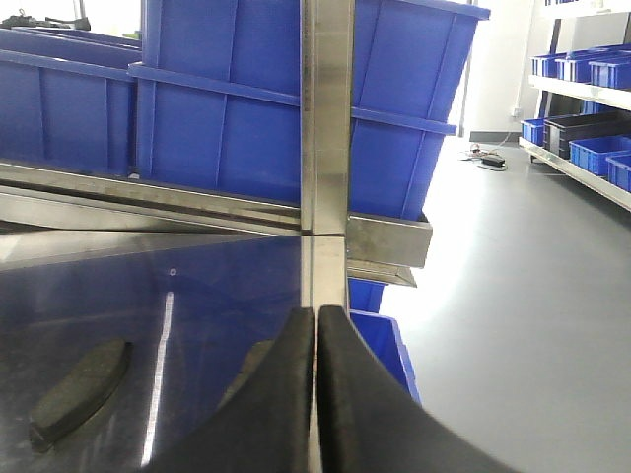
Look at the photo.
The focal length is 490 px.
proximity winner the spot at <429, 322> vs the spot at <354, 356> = The spot at <354, 356>
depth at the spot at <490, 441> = 154 centimetres
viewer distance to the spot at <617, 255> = 282 centimetres
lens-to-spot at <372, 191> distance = 76 centimetres
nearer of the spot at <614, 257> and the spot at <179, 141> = The spot at <179, 141>
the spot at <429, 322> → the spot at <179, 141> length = 168 centimetres
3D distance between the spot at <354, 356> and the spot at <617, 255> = 322 centimetres
